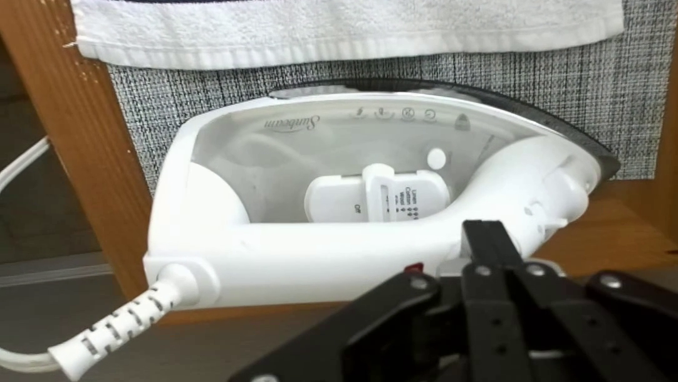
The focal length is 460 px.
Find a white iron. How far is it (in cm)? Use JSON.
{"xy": [304, 169], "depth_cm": 24.2}
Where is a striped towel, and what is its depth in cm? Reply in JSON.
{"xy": [167, 15], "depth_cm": 25.5}
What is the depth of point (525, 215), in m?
0.195
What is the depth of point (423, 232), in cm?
18.1
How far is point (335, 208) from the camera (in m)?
0.240
